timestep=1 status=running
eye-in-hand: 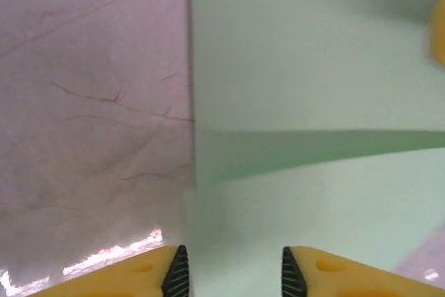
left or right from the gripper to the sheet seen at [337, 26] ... right
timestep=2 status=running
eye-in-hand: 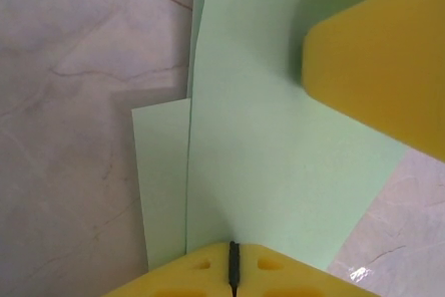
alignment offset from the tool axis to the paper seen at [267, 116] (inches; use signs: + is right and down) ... [+0.3, -1.3]
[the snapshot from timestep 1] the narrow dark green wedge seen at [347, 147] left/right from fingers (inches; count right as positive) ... +1.6
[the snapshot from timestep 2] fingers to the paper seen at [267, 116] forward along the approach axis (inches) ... 0.6
